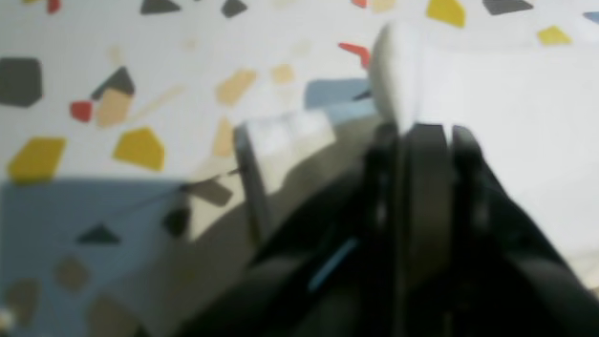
Question: Check which of the spot at (x=560, y=284) and the spot at (x=266, y=133) is farther from the camera. Reply in plain English.
Answer: Of the spot at (x=560, y=284) and the spot at (x=266, y=133), the one farther from the camera is the spot at (x=266, y=133).

Question: Check which of the spot at (x=29, y=192) and the spot at (x=286, y=240) is farther from the camera. Reply in plain English.
Answer: Of the spot at (x=29, y=192) and the spot at (x=286, y=240), the one farther from the camera is the spot at (x=29, y=192).

Question: How much is the distance from the spot at (x=560, y=284) to the spot at (x=286, y=240)? Use cm. Reply in plain English.
Answer: The spot at (x=560, y=284) and the spot at (x=286, y=240) sit about 4.4 centimetres from each other.

Question: So how far away from us is the spot at (x=50, y=221) in this picture? Use cm. Reply in plain English.
Answer: The spot at (x=50, y=221) is at a depth of 14.2 centimetres.

Question: Please give distance of the spot at (x=29, y=192) from the spot at (x=266, y=133). Use cm. Reply in plain English.
Answer: The spot at (x=29, y=192) and the spot at (x=266, y=133) are 5.8 centimetres apart.

